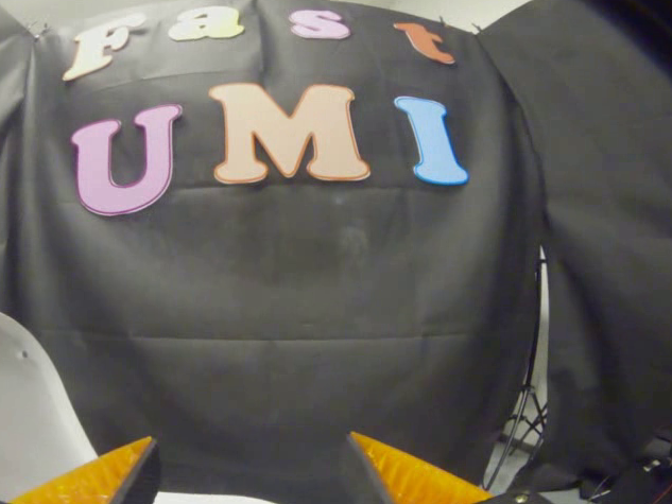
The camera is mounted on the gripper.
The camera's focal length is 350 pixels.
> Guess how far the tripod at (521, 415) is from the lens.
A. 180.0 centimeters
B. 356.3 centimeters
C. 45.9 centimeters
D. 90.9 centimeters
D. 90.9 centimeters
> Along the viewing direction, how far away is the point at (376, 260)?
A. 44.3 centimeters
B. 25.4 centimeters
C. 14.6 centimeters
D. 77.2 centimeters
D. 77.2 centimeters
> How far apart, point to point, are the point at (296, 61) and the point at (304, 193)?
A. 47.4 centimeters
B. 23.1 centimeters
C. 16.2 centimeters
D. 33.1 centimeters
A. 47.4 centimeters
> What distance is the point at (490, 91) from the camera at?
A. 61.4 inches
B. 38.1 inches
B. 38.1 inches
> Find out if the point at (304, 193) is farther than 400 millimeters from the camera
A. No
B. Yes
B. Yes
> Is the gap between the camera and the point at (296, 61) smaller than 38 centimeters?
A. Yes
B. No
B. No
